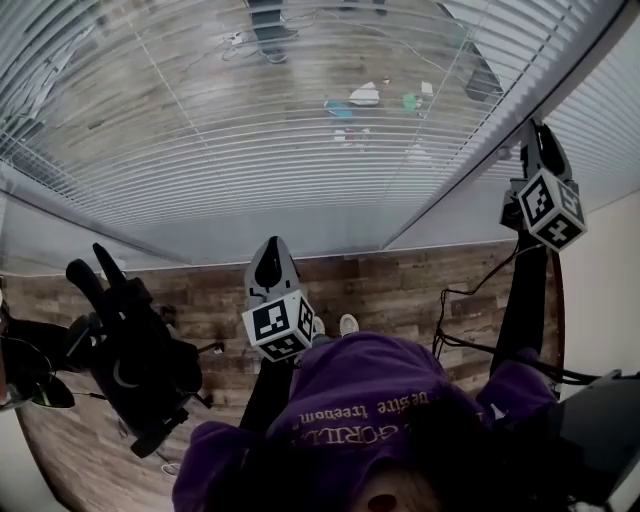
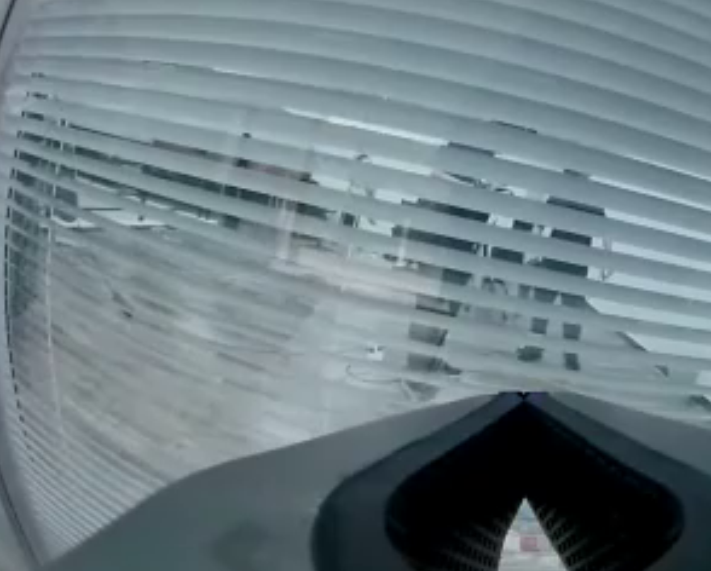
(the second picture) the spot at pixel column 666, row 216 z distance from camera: 18.4 cm
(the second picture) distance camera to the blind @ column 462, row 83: 21.2 cm
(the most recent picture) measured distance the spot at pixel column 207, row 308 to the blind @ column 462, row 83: 24.8 cm
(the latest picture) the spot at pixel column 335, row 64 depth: 23.7 cm
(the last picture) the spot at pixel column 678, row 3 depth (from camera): 14.4 cm
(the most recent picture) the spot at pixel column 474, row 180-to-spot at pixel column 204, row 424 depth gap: 9.9 cm
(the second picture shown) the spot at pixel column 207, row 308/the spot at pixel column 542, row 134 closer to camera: the spot at pixel column 542, row 134
